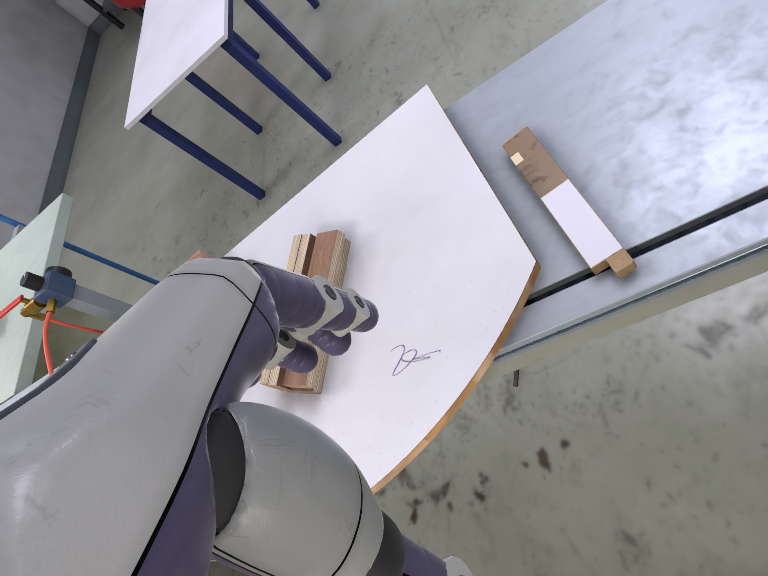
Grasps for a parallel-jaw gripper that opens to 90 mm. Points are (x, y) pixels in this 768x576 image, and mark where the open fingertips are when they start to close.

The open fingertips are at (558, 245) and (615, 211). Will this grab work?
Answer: No

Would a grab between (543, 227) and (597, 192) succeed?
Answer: Yes

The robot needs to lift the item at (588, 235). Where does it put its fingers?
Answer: [[541, 216], [585, 185]]

